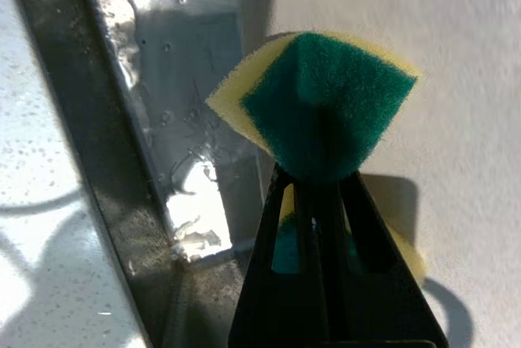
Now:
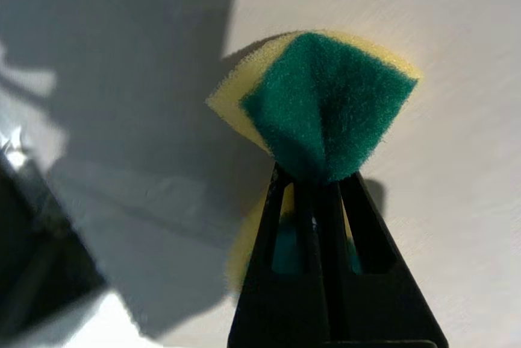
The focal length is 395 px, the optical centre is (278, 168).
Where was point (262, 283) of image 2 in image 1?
on the gripper
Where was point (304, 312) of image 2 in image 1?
on the gripper
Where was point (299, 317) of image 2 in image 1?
on the gripper
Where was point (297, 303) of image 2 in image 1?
on the gripper
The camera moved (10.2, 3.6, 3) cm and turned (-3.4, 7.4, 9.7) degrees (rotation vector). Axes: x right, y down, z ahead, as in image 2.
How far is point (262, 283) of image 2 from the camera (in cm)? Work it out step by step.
Same point in image 1: it moves with the camera, so can't triangulate
Estimated depth ≈ 8.2 cm
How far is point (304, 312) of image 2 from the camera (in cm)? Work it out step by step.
Same point in image 1: it moves with the camera, so can't triangulate
Estimated depth ≈ 7.5 cm
